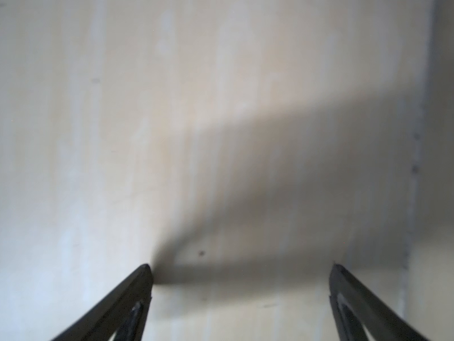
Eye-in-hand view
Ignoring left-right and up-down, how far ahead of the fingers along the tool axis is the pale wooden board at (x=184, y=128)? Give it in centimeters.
About 3.3 cm.

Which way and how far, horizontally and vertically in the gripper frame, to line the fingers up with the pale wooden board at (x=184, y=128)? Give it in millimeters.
31 mm to the left and 61 mm up.

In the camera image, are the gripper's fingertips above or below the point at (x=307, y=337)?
Above.

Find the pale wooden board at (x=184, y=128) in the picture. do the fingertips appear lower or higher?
Lower.

